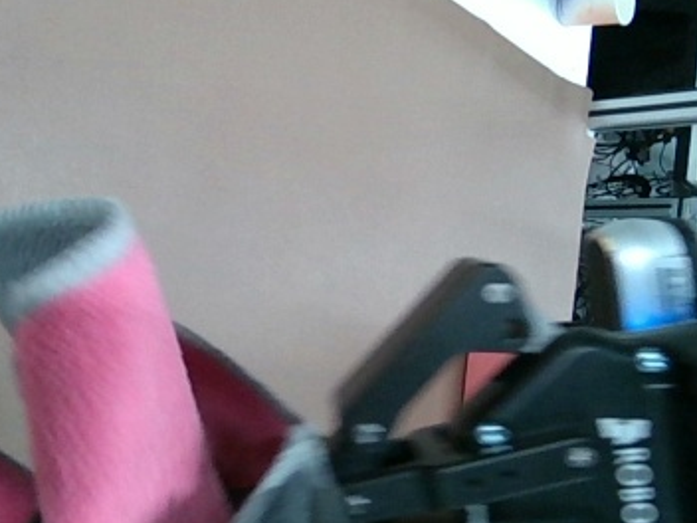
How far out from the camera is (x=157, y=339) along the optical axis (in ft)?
0.444

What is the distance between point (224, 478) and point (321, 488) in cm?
2.3

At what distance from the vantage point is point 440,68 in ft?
3.091

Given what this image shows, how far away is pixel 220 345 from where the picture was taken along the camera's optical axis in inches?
26.68

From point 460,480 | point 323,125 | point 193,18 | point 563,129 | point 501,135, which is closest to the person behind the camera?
point 460,480

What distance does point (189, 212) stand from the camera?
64.4 centimetres

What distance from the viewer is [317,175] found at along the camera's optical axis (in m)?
0.774

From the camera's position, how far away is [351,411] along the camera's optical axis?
0.194 metres

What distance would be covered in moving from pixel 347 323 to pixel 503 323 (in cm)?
62.2

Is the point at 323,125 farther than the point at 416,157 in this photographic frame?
No

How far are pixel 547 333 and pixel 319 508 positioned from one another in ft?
0.279

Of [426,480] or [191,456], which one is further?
[426,480]

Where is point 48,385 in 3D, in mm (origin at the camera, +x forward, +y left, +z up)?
(125, 51, -21)

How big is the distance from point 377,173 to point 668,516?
0.669m

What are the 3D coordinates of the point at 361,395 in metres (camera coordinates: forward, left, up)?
(0.193, -0.003, -0.033)

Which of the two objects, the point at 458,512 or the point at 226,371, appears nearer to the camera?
the point at 226,371

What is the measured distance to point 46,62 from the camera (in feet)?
1.755

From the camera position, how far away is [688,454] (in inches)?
7.95

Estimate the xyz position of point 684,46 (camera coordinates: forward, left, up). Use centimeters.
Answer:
(182.2, -74.2, 48.0)

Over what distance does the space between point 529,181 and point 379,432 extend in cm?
98.6

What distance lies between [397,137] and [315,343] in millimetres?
257

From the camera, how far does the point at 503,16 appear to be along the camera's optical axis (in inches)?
41.51

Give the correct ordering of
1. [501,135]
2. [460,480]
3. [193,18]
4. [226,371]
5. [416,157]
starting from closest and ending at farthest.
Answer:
[226,371] < [460,480] < [193,18] < [416,157] < [501,135]
